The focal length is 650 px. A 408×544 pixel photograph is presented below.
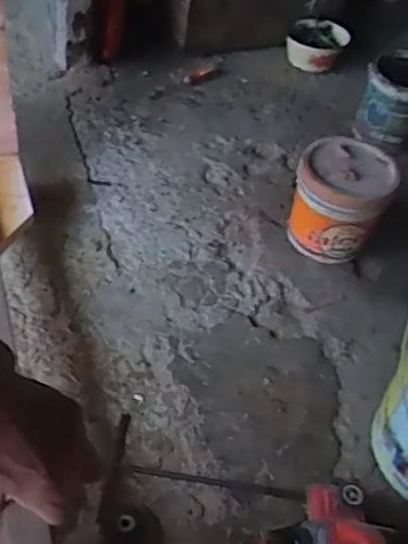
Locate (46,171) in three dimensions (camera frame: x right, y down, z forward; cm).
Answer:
(-38.8, -24.8, 159.5)

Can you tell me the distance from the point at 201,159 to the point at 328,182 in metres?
0.399

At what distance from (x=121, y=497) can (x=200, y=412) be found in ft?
0.711

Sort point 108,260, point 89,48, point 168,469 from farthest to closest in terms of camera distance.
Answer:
point 89,48 > point 108,260 > point 168,469

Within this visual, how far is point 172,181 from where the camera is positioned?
5.116 ft

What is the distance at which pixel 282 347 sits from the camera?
4.174 feet

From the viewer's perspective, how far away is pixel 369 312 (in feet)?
4.389

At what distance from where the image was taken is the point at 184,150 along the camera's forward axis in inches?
65.74

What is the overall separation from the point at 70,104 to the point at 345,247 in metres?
0.817

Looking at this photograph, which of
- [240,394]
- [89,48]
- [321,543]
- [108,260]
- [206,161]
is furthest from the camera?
[89,48]

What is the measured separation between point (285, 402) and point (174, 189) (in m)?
0.604

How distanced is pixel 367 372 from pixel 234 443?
0.959 feet

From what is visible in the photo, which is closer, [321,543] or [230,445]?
[321,543]

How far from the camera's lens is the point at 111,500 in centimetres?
101.9

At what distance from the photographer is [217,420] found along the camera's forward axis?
115.9cm

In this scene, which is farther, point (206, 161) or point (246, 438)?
point (206, 161)

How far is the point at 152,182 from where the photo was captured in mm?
1564

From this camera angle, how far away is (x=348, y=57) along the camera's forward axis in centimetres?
192.7

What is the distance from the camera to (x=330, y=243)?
1406 millimetres

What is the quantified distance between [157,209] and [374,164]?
1.558 ft

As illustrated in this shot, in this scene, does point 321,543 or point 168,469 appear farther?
point 168,469

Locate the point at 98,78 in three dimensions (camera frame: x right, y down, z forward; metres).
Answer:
(-0.292, -0.530, 1.803)

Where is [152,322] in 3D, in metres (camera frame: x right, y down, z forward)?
(-0.102, 0.100, 1.283)
